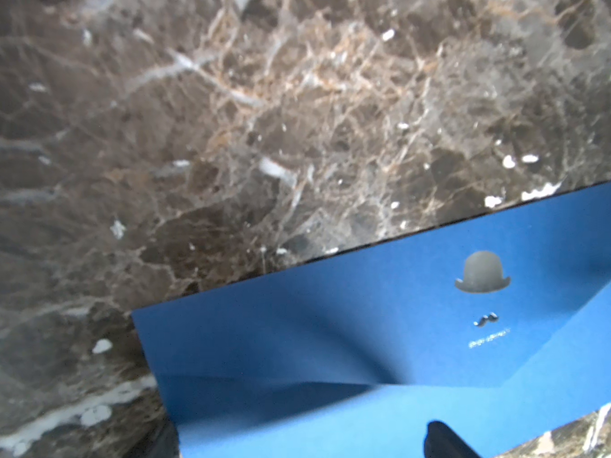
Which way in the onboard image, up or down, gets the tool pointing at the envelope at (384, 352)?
up
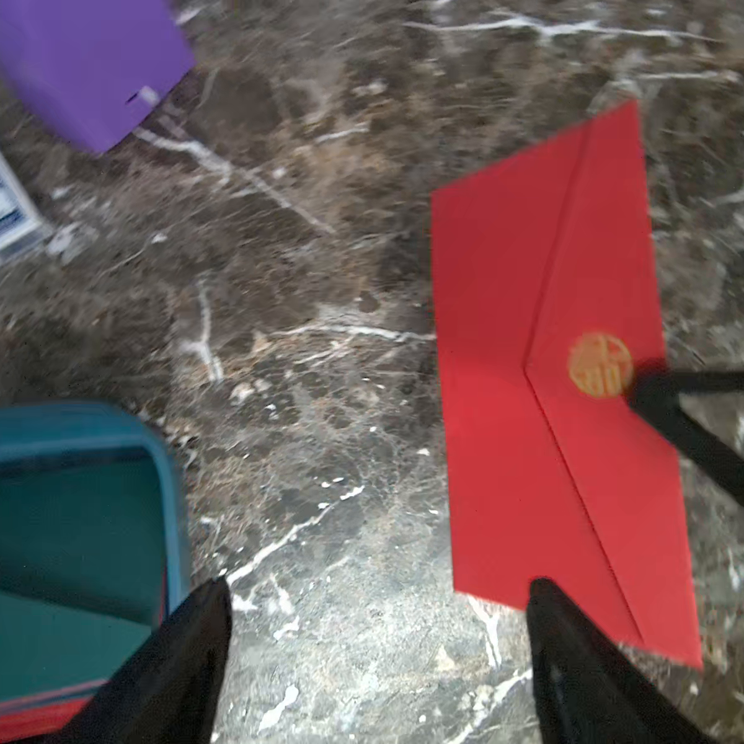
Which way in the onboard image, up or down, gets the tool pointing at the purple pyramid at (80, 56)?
up
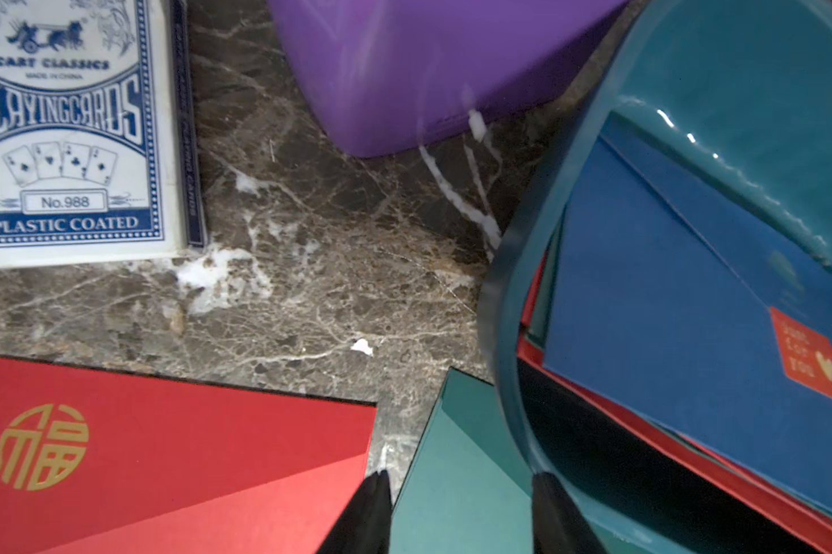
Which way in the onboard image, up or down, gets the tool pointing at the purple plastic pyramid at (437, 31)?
up
